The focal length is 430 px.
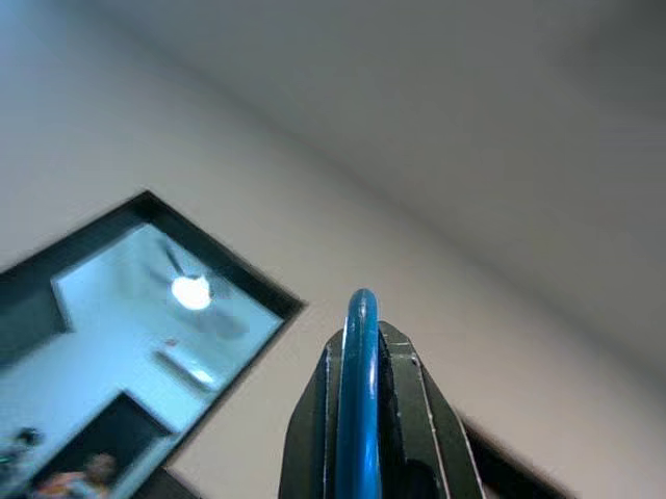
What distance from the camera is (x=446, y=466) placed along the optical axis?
2.67 inches

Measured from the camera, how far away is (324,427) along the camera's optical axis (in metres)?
0.07

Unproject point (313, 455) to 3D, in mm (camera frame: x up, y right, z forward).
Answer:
(-35, -4, 71)

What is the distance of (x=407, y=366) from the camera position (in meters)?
0.09

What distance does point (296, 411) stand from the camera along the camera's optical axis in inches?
3.25

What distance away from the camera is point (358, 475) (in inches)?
2.62

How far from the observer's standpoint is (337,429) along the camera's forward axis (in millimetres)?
73

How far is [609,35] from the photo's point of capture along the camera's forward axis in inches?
35.37

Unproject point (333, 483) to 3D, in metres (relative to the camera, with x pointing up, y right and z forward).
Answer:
(-0.037, -0.001, 0.067)

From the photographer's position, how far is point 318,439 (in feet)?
0.24

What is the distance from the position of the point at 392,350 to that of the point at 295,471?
0.03 m

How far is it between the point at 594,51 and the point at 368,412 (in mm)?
1110

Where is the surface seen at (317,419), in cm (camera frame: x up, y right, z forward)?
(-3.1, -0.3, 7.8)

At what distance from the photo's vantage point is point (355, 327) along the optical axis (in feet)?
0.28
